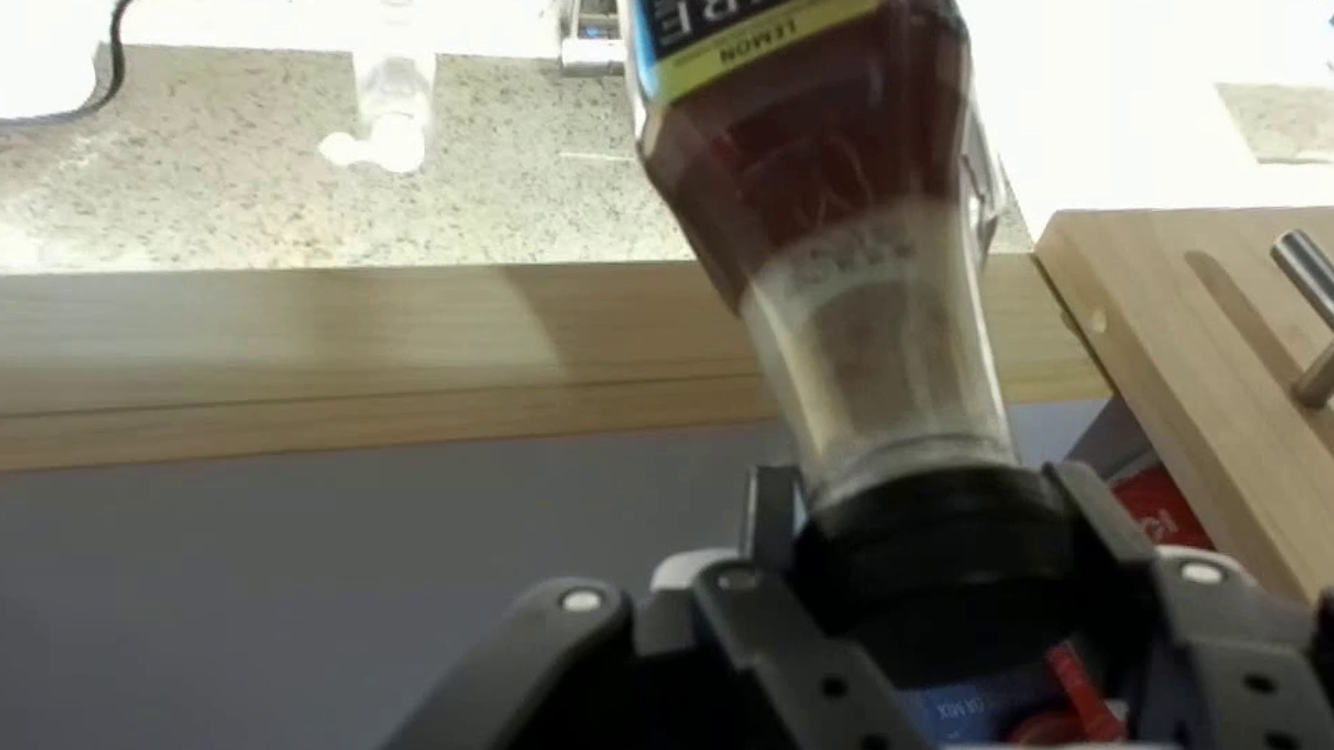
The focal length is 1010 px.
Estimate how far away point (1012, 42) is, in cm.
93.8
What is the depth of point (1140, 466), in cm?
33.1
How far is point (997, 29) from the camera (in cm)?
94.1
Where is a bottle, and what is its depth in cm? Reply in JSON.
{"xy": [797, 31], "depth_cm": 15.6}
